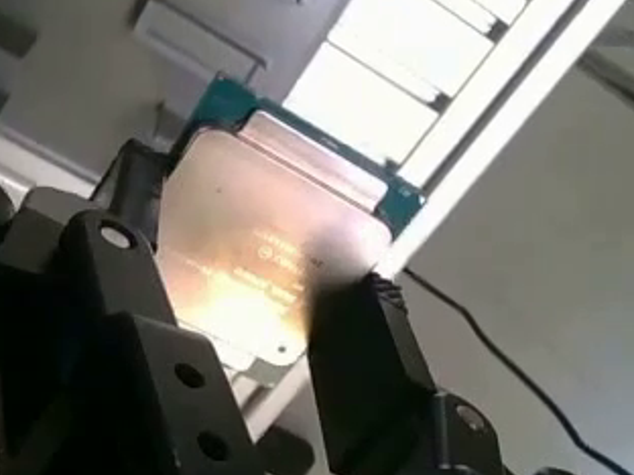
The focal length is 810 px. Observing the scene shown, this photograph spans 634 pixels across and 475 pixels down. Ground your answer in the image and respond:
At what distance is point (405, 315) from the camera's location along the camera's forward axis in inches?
5.77

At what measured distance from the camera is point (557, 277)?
4.912 feet

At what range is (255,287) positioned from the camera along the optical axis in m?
0.149

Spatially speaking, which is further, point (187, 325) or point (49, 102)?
point (49, 102)

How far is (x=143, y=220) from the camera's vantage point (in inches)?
4.97

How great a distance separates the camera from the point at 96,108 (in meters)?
0.361

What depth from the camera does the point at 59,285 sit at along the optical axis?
10.0 centimetres

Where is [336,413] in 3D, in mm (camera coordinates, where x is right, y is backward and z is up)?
(3, -140, -31)

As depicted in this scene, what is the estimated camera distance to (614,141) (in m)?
1.375

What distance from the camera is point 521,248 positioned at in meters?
1.458

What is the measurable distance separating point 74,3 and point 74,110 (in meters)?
0.049

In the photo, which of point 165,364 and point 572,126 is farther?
point 572,126

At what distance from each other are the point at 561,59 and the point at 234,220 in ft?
0.926

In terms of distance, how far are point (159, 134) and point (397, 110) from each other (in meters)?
0.112

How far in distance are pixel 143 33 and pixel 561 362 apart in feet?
4.640

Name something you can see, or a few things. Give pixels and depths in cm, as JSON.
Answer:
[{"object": "cpu", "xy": [263, 260], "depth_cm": 14.6}]

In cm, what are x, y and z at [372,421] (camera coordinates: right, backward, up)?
(0.9, -12.9, -2.9)
